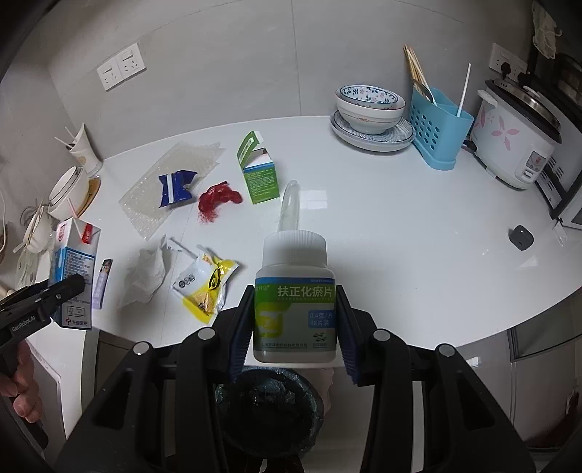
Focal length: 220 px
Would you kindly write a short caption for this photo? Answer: A gripper holds up a white-capped bottle in a kitchen scattered with packets and dishes.
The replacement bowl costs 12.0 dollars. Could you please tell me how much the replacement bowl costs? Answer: The replacement bowl costs 12.0 dollars.
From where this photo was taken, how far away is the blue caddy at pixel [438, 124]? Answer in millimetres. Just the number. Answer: 325
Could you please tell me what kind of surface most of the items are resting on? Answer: Most of the items are resting on a smooth white countertop.
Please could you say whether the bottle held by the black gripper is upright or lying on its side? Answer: It appears upright.
